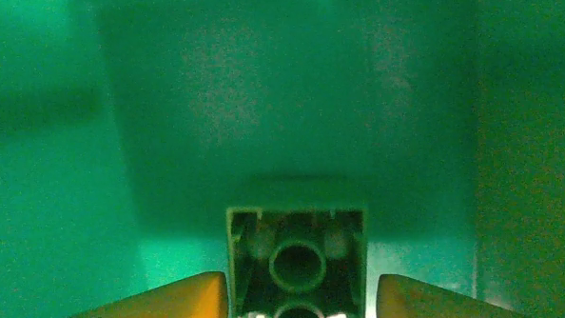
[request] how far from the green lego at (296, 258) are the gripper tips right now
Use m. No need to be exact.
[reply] 0.01 meters
